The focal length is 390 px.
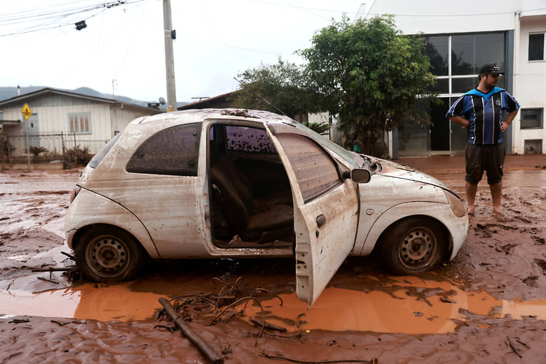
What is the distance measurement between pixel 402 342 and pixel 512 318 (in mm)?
1003

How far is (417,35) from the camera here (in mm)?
18375

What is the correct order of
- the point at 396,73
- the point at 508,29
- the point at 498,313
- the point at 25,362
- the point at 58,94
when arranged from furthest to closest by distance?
the point at 58,94, the point at 508,29, the point at 396,73, the point at 498,313, the point at 25,362

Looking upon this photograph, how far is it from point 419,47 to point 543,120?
30.3ft

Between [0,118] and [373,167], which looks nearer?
[373,167]

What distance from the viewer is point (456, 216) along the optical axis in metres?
3.84

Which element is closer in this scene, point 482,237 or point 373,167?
point 373,167

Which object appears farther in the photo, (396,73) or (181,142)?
(396,73)

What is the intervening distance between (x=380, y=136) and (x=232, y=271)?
13.0 meters

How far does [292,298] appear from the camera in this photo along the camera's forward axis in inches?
139

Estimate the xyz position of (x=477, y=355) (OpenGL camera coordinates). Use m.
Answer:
(1.33, -1.13, -2.52)

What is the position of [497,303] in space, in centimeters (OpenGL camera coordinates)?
(191, -103, -329)

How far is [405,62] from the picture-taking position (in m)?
14.1

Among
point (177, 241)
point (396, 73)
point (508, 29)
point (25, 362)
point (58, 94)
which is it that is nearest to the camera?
point (25, 362)

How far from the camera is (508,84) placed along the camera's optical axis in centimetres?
1950

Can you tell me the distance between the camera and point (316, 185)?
2992mm

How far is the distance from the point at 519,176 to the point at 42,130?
25522mm

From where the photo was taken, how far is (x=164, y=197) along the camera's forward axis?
368 centimetres

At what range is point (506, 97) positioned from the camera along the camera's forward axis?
546cm

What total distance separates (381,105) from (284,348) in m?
13.2

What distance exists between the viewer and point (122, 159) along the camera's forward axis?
12.4ft

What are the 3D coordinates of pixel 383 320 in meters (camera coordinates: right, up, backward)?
(0.88, -1.10, -3.08)

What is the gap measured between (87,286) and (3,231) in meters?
3.30
